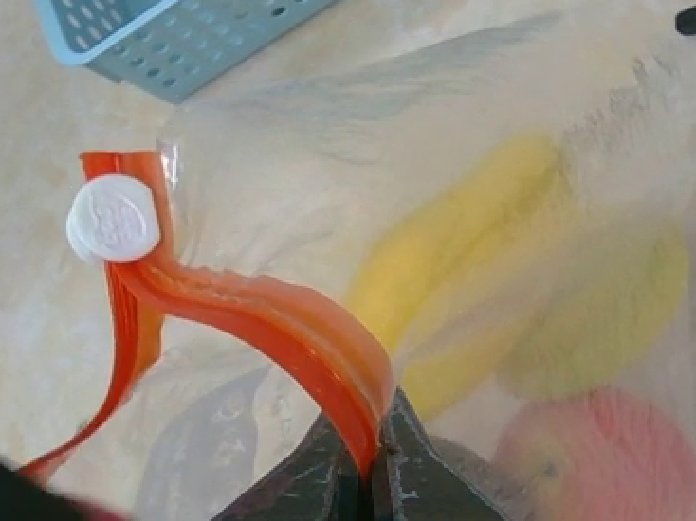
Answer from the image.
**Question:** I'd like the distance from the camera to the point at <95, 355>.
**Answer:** approx. 48.3 centimeters

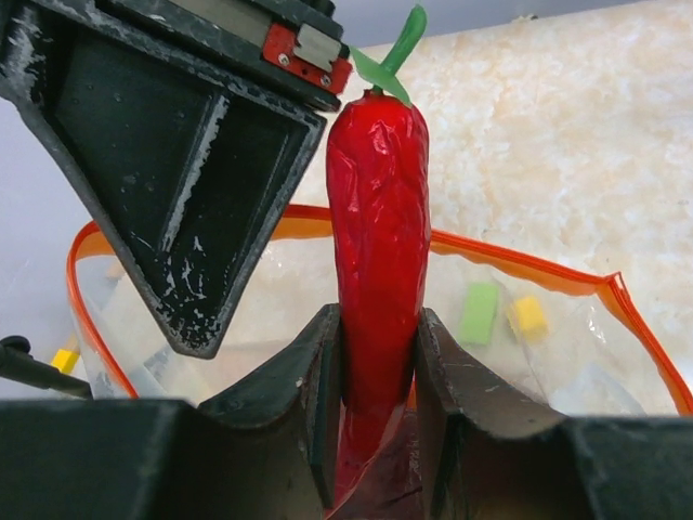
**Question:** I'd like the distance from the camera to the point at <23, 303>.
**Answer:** approx. 55.5 centimeters

